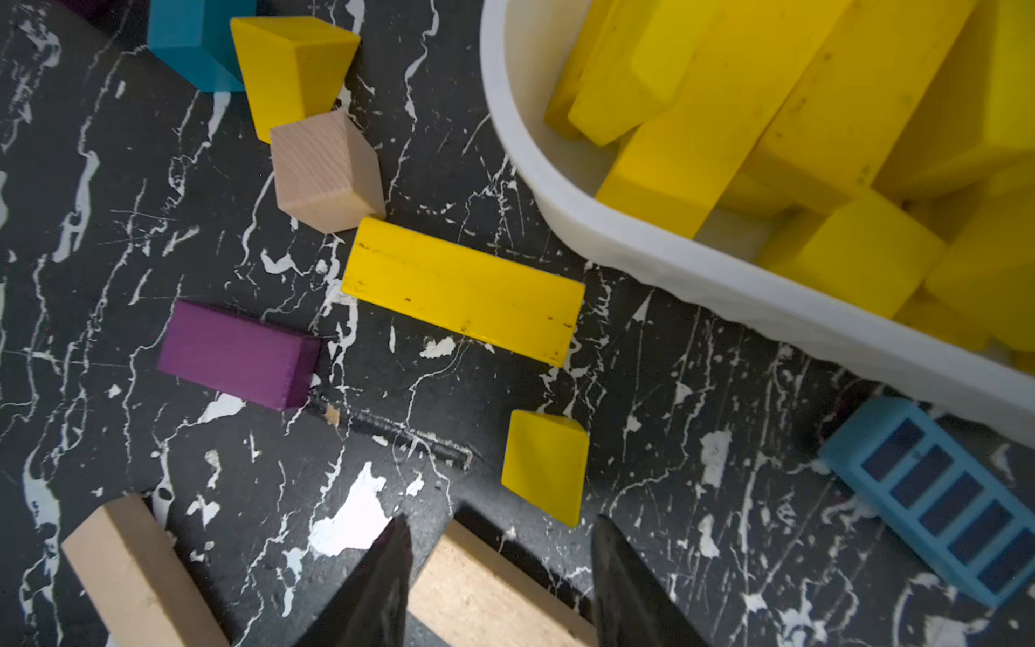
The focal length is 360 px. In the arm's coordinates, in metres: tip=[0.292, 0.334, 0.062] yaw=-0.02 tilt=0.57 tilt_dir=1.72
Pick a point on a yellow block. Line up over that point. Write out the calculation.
Yellow block: at (450, 286)
Where the gripper would land: (514, 489)
Gap right in the picture ≈ -0.024 m
Gap up in the picture ≈ 0.069 m
Picture right, in the arm's axes = (cos(yaw), sin(yaw)) = (cos(-0.02), sin(-0.02)) = (1.000, -0.020)
Picture up, in the arm's axes = (-sin(yaw), cos(yaw)) = (0.020, 1.000)
Move = gap right · picture right + gap up · picture up = -0.024 · (1.000, -0.020) + 0.069 · (0.020, 1.000) = (-0.023, 0.069) m
New position = tip + move = (0.292, 0.334) + (-0.023, 0.069) = (0.269, 0.403) m
Distance to move = √((-0.023)² + 0.069²) = 0.073 m
Lined up to begin with (within 0.02 m)? 0.073 ≥ 0.02, so no
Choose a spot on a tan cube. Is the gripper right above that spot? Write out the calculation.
Tan cube: at (325, 160)
Where the gripper would land: (514, 489)
Gap right in the picture ≈ -0.066 m
Gap up in the picture ≈ 0.108 m
Picture right, in the arm's axes = (cos(yaw), sin(yaw)) = (cos(-0.02), sin(-0.02)) = (1.000, -0.020)
Picture up, in the arm's axes = (-sin(yaw), cos(yaw)) = (0.020, 1.000)
Move = gap right · picture right + gap up · picture up = -0.066 · (1.000, -0.020) + 0.108 · (0.020, 1.000) = (-0.064, 0.109) m
New position = tip + move = (0.292, 0.334) + (-0.064, 0.109) = (0.228, 0.443) m
Distance to move = √((-0.064)² + 0.109²) = 0.126 m
Lined up (within 0.02 m)? 0.126 ≥ 0.02, so no
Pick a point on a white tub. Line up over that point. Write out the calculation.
White tub: at (871, 342)
Where the gripper would land: (514, 489)
Gap right in the picture ≈ 0.075 m
Gap up in the picture ≈ 0.046 m
Picture right, in the arm's axes = (cos(yaw), sin(yaw)) = (cos(-0.02), sin(-0.02)) = (1.000, -0.020)
Picture up, in the arm's axes = (-sin(yaw), cos(yaw)) = (0.020, 1.000)
Move = gap right · picture right + gap up · picture up = 0.075 · (1.000, -0.020) + 0.046 · (0.020, 1.000) = (0.076, 0.044) m
New position = tip + move = (0.292, 0.334) + (0.076, 0.044) = (0.368, 0.378) m
Distance to move = √(0.076² + 0.044²) = 0.088 m
Lined up to begin with (within 0.02 m)? 0.088 ≥ 0.02, so no
